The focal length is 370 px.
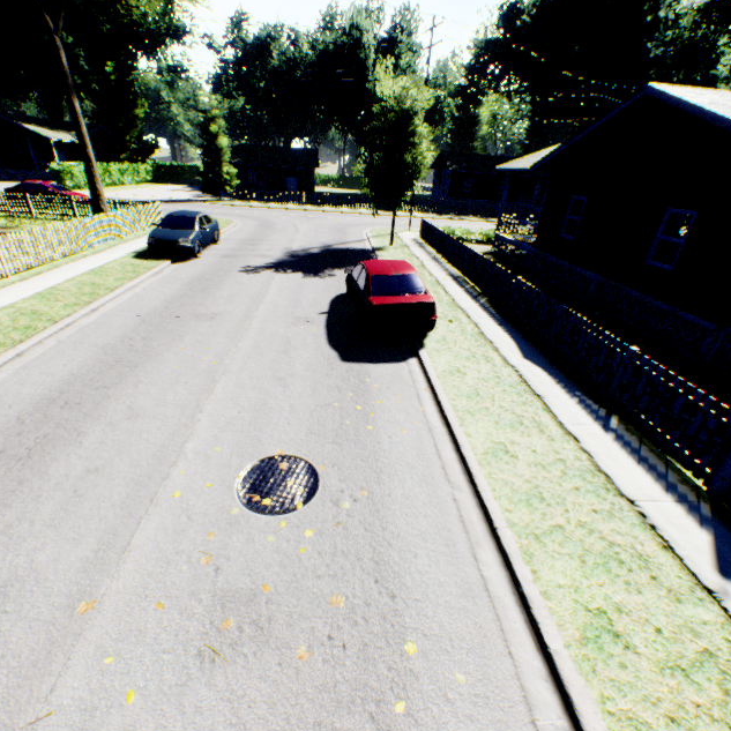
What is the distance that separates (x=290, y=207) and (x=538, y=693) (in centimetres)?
3861

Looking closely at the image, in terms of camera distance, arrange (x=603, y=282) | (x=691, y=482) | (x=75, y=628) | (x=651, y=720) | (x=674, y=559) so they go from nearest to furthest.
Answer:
(x=651, y=720), (x=75, y=628), (x=674, y=559), (x=691, y=482), (x=603, y=282)

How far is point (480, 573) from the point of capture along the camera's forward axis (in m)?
4.25

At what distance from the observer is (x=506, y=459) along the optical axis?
5.84 metres

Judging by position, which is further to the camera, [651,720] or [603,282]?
[603,282]

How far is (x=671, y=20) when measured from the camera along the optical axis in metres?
53.1

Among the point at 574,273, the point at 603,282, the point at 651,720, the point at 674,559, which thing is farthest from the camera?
the point at 574,273

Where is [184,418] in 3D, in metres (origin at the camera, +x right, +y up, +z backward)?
(-3.11, -0.91, -6.35)

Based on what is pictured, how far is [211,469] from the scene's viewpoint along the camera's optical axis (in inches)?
211

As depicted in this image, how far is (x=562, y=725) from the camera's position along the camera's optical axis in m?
3.11

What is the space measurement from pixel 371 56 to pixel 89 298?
51.5m

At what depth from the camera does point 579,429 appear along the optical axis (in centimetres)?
669

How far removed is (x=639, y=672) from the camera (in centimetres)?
338

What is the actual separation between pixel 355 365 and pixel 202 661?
5938 mm

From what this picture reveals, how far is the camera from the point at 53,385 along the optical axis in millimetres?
6988

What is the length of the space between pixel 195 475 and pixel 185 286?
935 cm

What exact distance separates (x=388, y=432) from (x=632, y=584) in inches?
145

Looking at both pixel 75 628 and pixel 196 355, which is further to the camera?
pixel 196 355

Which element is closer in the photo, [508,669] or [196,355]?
[508,669]

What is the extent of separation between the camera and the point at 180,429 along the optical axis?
6.10 meters

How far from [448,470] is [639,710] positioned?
3.06m

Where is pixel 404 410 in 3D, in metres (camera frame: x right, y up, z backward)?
(0.75, -0.86, -7.03)

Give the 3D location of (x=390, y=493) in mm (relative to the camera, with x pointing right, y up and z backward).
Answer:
(359, -1803, -5197)
